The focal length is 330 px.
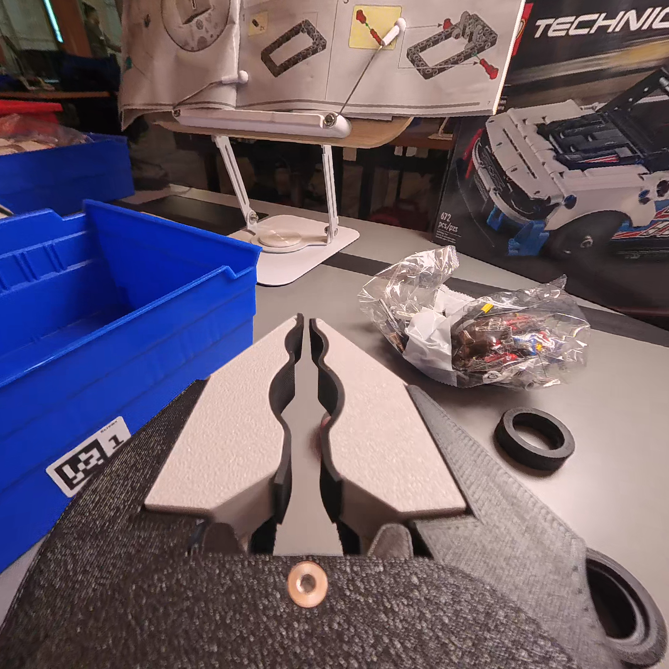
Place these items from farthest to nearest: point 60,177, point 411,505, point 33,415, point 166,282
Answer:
point 60,177 → point 166,282 → point 33,415 → point 411,505

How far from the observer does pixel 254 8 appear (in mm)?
344

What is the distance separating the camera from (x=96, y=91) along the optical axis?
2.635 m

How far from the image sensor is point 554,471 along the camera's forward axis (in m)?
0.220

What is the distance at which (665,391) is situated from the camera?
290 millimetres

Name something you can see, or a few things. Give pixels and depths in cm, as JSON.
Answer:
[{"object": "instruction booklet", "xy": [342, 16], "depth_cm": 31.7}, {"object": "black tyre", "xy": [534, 439], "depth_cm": 23.9}, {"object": "white stand", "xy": [299, 249], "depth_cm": 47.8}, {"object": "empty blue bin", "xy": [83, 297], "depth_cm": 31.5}, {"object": "lego box", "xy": [601, 146], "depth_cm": 35.6}]

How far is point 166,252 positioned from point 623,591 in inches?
13.71

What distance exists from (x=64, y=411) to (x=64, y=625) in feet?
0.438

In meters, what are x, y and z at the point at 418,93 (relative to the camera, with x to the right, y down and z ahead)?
(0.072, -0.213, 0.318)

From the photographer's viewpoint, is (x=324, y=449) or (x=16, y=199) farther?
(x=16, y=199)

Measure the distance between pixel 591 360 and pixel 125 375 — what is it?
1.212 ft

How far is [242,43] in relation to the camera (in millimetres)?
355

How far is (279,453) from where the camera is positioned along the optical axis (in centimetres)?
7.2

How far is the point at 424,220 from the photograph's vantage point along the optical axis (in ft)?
6.809

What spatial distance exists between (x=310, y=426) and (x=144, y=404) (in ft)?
0.355

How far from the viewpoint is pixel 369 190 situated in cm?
201.9

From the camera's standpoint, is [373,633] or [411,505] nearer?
[373,633]

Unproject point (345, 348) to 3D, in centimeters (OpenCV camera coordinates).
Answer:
(0.3, 0.5, 11.2)
